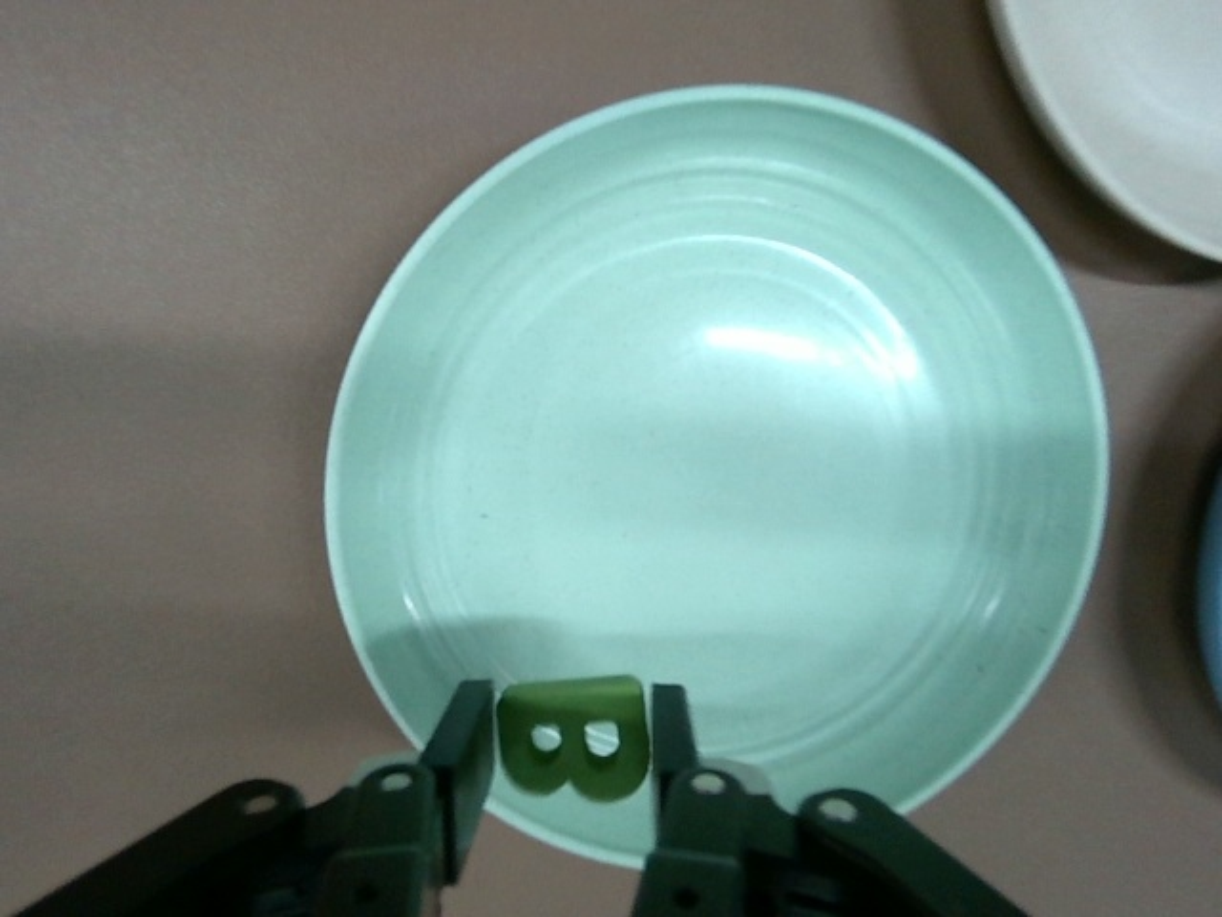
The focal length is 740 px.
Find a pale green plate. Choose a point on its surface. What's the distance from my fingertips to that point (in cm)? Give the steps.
Where the fingertips would meet: pixel (570, 746), depth ≈ 16.4 cm
Pale green plate: pixel (718, 409), depth ≈ 20.0 cm
Forward = object depth - fingertip depth = 20.0 - 16.4 = 3.6 cm
Right of the fingertips ≈ 3.8 cm
Down from the fingertips ≈ -7.8 cm
Total distance = sqrt(forward^2 + right^2 + down^2) = sqrt(3.6^2 + 3.8^2 + (-7.8)^2) = 9.4 cm
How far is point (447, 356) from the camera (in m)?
0.18
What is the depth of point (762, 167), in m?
0.18
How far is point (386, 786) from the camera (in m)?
0.12
